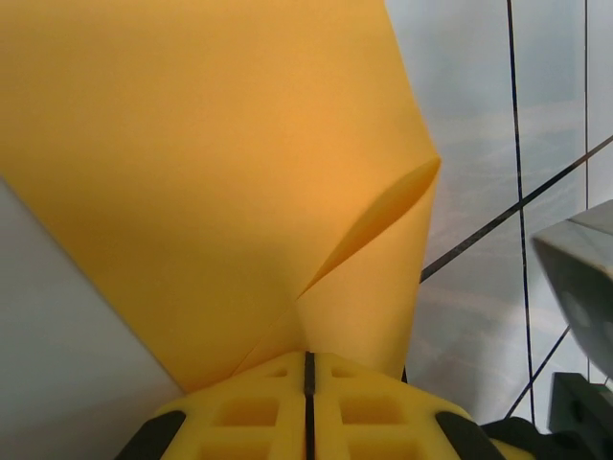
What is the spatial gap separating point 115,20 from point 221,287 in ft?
0.171

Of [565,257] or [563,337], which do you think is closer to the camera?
[565,257]

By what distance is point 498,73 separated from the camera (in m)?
0.151

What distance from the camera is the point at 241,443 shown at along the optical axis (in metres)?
0.058

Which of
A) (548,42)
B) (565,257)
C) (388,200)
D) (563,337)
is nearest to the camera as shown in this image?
(565,257)

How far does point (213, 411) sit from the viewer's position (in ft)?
0.213

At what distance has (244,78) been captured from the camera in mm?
79

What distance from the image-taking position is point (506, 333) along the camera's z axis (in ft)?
0.579

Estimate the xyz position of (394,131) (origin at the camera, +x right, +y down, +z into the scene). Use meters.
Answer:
(0.026, -0.030, 0.112)

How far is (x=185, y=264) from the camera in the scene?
7.4 cm

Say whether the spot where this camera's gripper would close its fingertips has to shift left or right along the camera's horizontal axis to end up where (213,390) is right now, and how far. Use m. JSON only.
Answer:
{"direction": "left", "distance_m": 0.019}

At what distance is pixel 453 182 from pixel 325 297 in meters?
0.070

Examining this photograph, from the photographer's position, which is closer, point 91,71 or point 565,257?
point 91,71

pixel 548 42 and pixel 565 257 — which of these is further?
pixel 548 42

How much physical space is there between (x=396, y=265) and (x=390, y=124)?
0.139 feet

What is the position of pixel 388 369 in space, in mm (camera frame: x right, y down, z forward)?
(26, 43, 117)

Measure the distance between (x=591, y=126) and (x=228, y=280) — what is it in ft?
0.851

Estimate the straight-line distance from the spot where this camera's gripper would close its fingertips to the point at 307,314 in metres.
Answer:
0.014

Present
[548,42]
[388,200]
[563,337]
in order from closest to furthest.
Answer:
[388,200] < [548,42] < [563,337]

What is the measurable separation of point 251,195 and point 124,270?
0.098ft

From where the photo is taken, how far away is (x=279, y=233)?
0.290 feet

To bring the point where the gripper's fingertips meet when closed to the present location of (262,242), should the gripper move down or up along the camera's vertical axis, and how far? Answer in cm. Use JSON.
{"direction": "up", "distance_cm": 3.2}

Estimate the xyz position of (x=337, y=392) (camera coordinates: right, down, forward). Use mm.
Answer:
(6, 30, 70)

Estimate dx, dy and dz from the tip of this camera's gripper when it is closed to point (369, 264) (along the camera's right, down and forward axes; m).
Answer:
(0.017, -0.025, 0.014)

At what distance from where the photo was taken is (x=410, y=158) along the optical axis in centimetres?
11.8

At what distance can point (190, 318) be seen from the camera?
76 mm

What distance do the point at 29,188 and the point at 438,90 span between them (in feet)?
0.383
